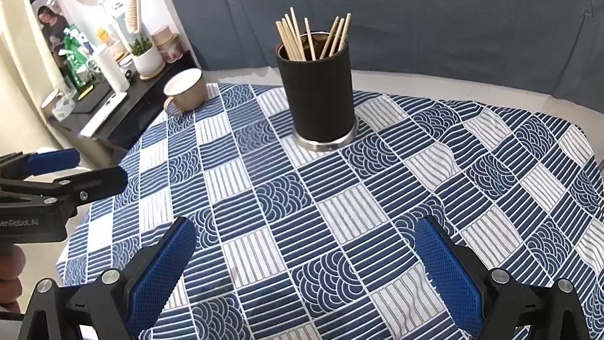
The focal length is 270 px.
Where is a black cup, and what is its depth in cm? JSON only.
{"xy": [318, 88], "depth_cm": 36.9}
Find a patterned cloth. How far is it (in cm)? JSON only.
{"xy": [303, 301], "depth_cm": 28.8}
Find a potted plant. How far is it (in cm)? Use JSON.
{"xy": [148, 60], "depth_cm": 61.6}
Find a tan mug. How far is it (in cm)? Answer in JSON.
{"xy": [185, 90], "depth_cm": 55.4}
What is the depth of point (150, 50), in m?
0.611
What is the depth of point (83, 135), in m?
0.531
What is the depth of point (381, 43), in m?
0.505
